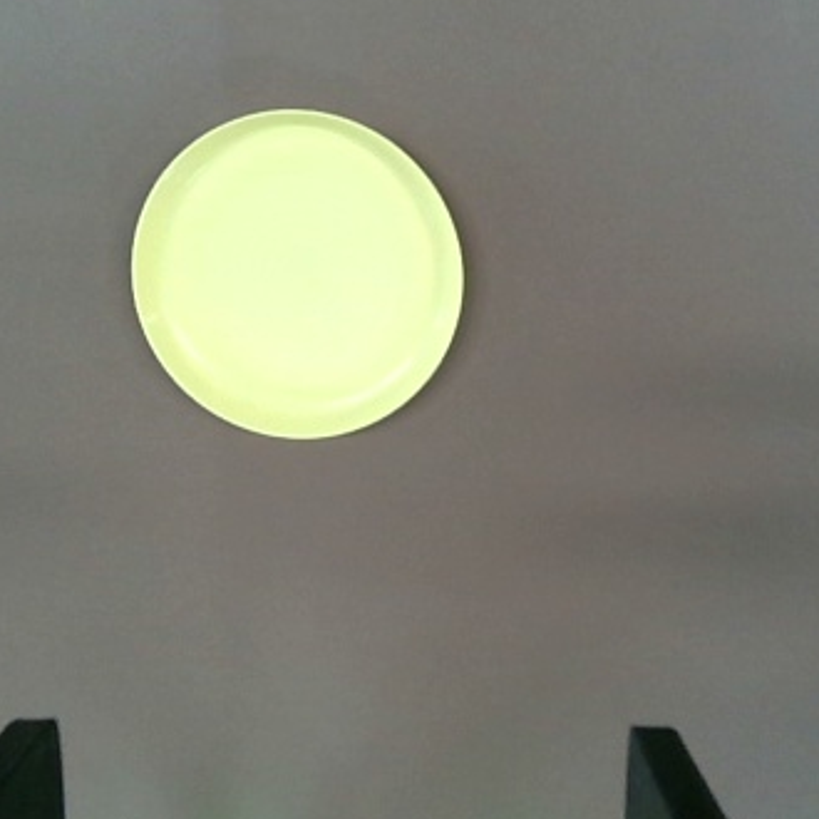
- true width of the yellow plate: 19cm
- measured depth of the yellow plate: 55cm
